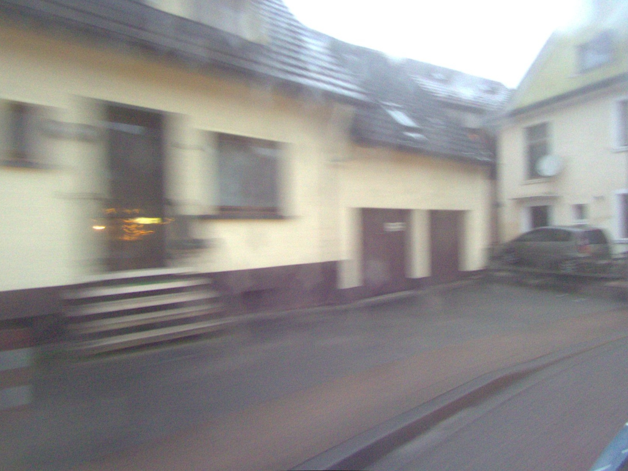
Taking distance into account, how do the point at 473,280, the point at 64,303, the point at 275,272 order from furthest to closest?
the point at 473,280 → the point at 275,272 → the point at 64,303

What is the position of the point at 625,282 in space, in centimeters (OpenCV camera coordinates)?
(693, 102, 848)

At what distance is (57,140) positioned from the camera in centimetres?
501

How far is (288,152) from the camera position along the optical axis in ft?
23.7

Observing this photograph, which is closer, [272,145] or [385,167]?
[272,145]

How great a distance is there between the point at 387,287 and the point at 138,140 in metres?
6.07

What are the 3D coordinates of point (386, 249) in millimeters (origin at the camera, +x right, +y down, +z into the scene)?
(1705, 329, 9164)

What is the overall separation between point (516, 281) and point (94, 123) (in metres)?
10.4

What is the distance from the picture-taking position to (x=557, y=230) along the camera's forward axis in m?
13.3

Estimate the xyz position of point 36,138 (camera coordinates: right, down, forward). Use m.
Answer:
(-3.64, -1.22, 5.21)

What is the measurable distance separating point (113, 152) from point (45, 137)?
0.80m

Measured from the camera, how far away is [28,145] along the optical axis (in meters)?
5.16

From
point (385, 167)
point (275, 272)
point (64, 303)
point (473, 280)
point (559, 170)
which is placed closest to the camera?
point (64, 303)

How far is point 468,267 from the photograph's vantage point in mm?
11337

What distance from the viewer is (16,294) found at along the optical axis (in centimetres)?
472

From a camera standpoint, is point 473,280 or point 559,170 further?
point 559,170

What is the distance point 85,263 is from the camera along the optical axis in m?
5.14

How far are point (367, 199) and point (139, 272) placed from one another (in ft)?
15.9

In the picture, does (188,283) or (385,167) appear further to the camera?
(385,167)

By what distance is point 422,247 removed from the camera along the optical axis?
31.9 ft

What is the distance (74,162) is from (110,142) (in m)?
0.58

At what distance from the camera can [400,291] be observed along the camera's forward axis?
9.40 metres

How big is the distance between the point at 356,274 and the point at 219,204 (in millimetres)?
3287
